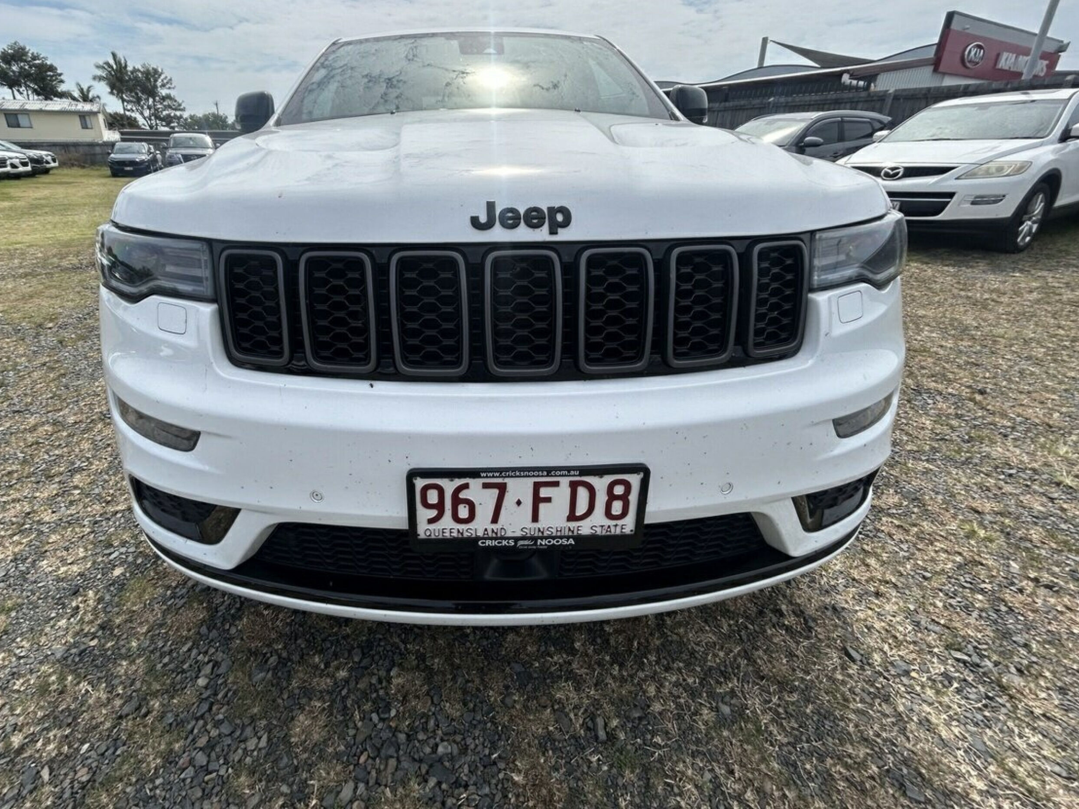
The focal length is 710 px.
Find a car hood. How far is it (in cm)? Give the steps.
Location: (499, 172)
Endpoints: (119, 197), (873, 184)
Size in pixels = √((873 − 119)² + (197 − 184)²) = 754 px
True size ≈ 156.4 cm
Depth = focal length × true size / size in pixels = 710 × 156.4 / 754 = 147.3 cm
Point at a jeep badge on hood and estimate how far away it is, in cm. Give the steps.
Location: (523, 218)
Endpoints: (471, 218), (569, 217)
Size in pixels = √((569 − 471)² + (218 − 217)²) = 98 px
True size ≈ 19.0 cm
Depth = focal length × true size / size in pixels = 710 × 19.0 / 98 = 137.7 cm
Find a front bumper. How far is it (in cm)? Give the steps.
Location: (500, 425)
Endpoints: (120, 450), (887, 444)
Size in pixels = √((887 − 120)² + (450 − 444)²) = 767 px
True size ≈ 151.6 cm
Depth = focal length × true size / size in pixels = 710 × 151.6 / 767 = 140.3 cm
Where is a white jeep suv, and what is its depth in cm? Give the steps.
Location: (497, 341)
Endpoints: (104, 335), (902, 347)
Size in pixels = √((902 − 104)² + (347 − 335)²) = 798 px
True size ≈ 162.2 cm
Depth = focal length × true size / size in pixels = 710 × 162.2 / 798 = 144.3 cm
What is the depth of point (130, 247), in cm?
152.8
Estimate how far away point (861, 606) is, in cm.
189.1
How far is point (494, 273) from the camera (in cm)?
137.8
